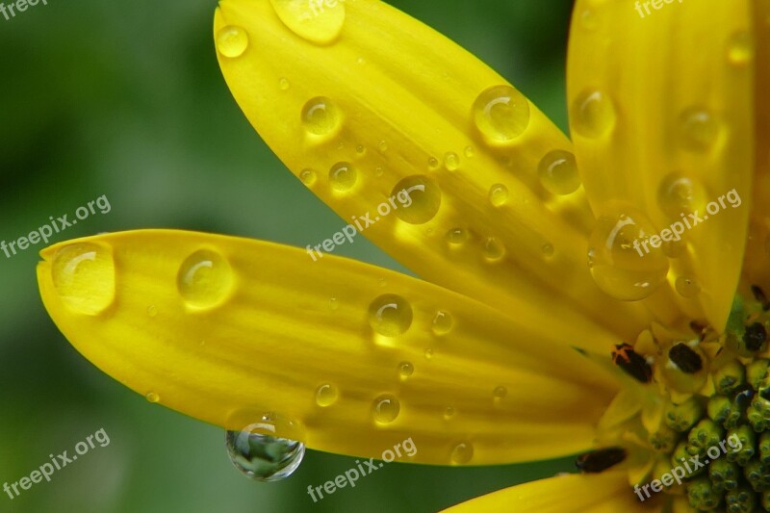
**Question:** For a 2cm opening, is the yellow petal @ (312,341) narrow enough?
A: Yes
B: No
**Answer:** A

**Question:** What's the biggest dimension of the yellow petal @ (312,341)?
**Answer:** 2.5cm.

